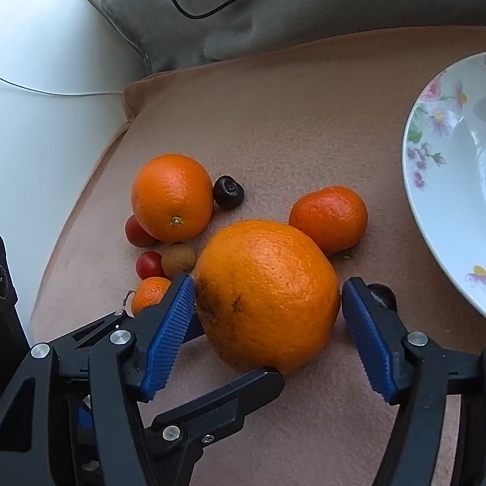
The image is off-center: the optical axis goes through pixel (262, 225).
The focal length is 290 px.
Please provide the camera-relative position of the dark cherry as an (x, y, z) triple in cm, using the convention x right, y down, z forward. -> (-2.6, -1.1, 20.9)
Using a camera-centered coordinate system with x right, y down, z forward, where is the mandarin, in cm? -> (3.0, 0.5, 13.4)
